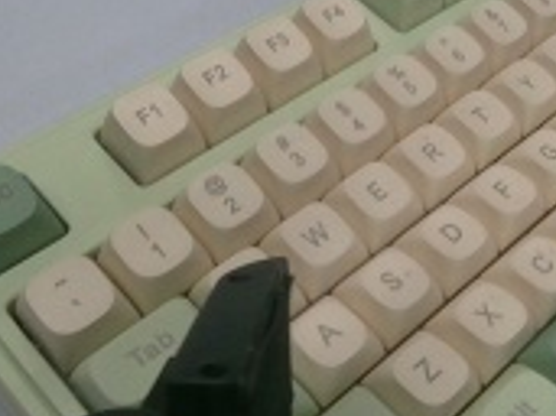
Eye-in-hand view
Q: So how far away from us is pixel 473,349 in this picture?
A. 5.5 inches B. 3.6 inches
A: A
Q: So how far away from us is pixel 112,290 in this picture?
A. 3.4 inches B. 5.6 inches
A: B
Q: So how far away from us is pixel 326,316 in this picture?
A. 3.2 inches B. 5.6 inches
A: B
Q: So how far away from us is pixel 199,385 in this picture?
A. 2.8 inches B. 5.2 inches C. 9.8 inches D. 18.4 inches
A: A
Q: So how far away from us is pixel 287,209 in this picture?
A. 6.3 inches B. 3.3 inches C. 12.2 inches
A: A
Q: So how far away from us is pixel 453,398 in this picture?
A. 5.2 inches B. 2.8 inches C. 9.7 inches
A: A
